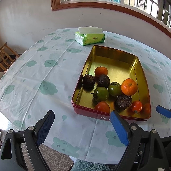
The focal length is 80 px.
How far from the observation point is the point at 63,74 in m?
0.250

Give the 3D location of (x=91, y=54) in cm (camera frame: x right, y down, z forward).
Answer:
(2.1, -10.7, 26.2)

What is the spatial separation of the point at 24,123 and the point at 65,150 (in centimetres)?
13.0

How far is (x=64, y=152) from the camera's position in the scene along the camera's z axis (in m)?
0.125

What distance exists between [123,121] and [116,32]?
897 millimetres

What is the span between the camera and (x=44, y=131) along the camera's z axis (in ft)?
0.234

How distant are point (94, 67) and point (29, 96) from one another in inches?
9.01

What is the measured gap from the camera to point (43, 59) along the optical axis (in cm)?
30.2

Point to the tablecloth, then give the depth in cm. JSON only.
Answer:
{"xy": [43, 73], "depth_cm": 25.3}

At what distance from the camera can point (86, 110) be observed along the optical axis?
0.143 m

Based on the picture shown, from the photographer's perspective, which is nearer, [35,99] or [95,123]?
[95,123]

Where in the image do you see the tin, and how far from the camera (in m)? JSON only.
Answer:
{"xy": [118, 63], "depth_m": 0.287}

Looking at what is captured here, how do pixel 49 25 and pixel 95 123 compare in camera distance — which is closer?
pixel 95 123

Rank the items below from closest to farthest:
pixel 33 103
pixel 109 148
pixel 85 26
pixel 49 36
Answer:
pixel 109 148 → pixel 33 103 → pixel 49 36 → pixel 85 26

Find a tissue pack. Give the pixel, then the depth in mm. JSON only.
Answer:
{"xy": [90, 38], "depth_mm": 343}

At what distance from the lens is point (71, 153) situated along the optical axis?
4.91 inches

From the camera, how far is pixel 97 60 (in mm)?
292

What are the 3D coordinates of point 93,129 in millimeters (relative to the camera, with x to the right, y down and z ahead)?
(19, 96, 158)

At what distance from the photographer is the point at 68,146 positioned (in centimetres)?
13.3

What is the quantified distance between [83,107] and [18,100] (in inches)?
8.31
